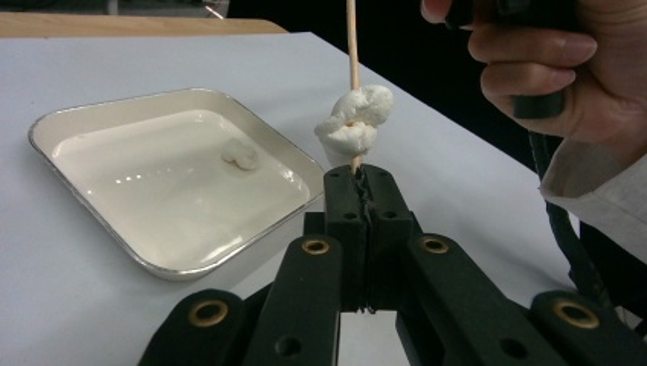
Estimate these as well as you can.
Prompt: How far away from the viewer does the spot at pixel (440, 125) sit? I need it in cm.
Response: The distance between the lens and the spot at pixel (440, 125) is 48.3 cm.

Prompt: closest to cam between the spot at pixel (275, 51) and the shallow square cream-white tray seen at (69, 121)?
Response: Weighing the spot at pixel (275, 51) against the shallow square cream-white tray seen at (69, 121) for camera distance, the nearer is the shallow square cream-white tray seen at (69, 121).

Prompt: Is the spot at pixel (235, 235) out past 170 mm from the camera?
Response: Yes

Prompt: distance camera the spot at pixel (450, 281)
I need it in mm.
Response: The depth of the spot at pixel (450, 281) is 62 mm.

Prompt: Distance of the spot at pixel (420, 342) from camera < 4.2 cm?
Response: No

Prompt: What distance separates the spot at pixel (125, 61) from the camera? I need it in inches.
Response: The z-distance from the camera to the spot at pixel (125, 61) is 12.3 in.

